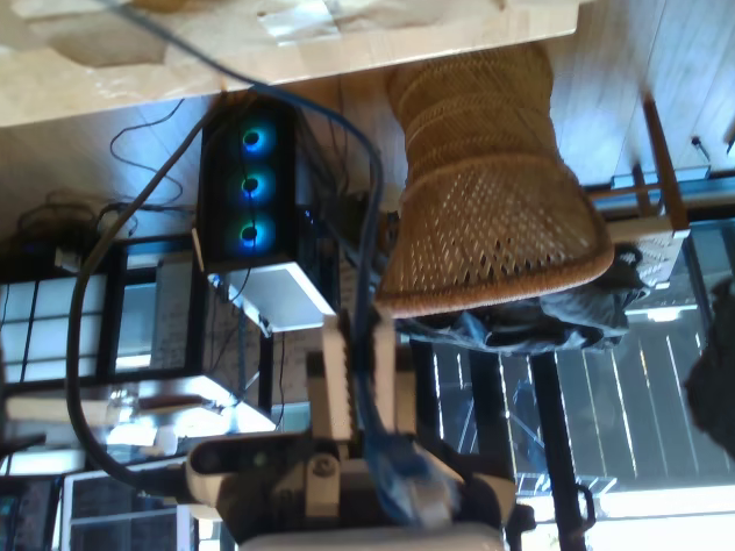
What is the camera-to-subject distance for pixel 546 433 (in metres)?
2.401

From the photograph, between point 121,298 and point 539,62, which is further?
point 121,298

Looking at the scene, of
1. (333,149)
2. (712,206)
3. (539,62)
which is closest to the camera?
(539,62)

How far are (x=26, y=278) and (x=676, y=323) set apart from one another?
2.538 m

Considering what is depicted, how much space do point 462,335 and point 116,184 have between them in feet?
3.693

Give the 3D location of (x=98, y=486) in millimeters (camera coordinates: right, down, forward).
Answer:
(-745, 584, 1970)

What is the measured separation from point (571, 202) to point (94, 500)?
148.7 centimetres

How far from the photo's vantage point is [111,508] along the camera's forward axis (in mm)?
1925

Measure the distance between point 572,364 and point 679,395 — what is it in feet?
1.396

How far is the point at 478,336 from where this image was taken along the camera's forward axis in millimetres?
1841

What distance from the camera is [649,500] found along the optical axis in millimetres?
2800

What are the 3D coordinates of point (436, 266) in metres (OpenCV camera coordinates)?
(0.134, -0.017, 1.372)

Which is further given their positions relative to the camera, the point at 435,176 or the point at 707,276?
the point at 707,276

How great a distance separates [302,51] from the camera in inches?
23.55

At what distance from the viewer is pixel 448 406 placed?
2.707 m

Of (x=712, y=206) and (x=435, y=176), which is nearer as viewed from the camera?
(x=435, y=176)

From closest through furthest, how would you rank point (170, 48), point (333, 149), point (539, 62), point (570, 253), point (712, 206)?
point (170, 48) < point (570, 253) < point (539, 62) < point (333, 149) < point (712, 206)

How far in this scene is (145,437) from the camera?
1908mm

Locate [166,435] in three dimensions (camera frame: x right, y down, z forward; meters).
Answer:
(-0.540, 0.431, 1.913)

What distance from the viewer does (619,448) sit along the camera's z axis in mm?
2882

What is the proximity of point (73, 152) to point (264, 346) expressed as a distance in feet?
2.603

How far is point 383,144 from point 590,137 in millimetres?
599

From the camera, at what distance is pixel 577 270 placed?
1.316m
